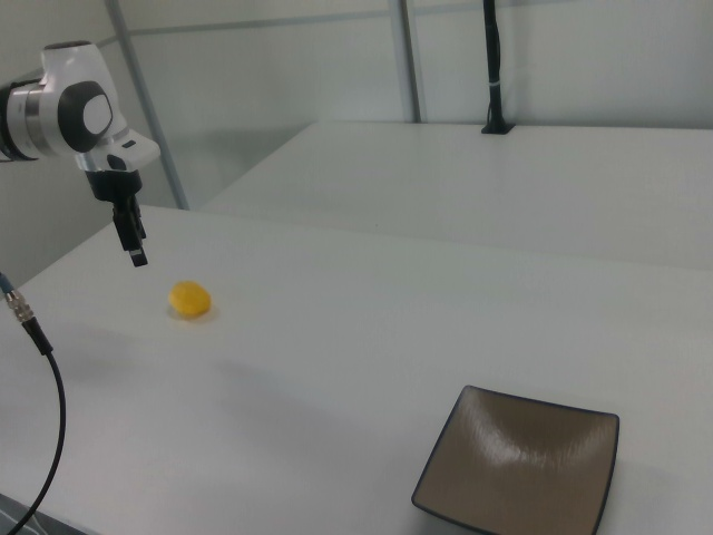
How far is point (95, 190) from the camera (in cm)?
104.8
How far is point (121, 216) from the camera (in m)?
1.037
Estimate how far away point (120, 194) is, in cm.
104.9
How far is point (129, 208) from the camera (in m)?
1.066
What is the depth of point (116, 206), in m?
1.057
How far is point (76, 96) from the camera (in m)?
0.893
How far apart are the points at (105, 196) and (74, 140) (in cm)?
16.4
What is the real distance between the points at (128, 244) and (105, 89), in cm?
23.6
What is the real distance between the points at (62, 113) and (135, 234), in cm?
23.3
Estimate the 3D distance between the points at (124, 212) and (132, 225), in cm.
2.6
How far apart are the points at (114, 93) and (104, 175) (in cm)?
12.5
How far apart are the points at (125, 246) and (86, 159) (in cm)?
14.3
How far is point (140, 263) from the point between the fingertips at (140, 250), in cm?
5.5
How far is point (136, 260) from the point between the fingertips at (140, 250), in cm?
5.8
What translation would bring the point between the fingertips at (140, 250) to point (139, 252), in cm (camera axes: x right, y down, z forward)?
1.7, 0.5, -6.0
